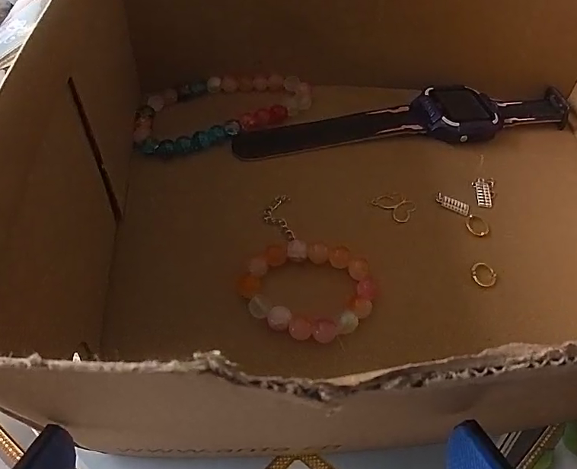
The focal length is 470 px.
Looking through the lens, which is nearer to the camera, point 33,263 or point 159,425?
point 159,425

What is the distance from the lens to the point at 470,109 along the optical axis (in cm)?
26.0

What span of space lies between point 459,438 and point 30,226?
0.423ft

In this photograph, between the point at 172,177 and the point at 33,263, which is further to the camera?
the point at 172,177

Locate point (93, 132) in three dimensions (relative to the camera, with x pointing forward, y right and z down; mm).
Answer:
(175, -78, -43)

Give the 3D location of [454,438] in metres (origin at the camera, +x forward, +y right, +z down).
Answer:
(0.103, 0.042, 0.049)

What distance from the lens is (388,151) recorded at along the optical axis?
252 mm

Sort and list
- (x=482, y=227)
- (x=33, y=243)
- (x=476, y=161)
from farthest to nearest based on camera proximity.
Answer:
1. (x=476, y=161)
2. (x=482, y=227)
3. (x=33, y=243)

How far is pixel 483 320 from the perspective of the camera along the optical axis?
0.20 meters

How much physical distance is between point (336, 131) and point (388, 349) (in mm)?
124

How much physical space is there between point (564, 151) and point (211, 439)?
0.921 feet

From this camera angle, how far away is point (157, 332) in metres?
0.19

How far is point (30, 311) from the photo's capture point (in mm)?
118

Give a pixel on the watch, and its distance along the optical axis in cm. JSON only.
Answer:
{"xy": [456, 117], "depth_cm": 25.4}

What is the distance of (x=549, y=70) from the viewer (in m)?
0.27

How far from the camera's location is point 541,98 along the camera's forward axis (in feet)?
0.95

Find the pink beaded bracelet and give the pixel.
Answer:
[307, 291]

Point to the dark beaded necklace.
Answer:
(221, 113)

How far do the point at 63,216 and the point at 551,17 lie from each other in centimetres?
28.8

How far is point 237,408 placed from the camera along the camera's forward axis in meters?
0.08

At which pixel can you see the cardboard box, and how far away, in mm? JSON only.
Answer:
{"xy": [15, 196], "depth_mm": 111}
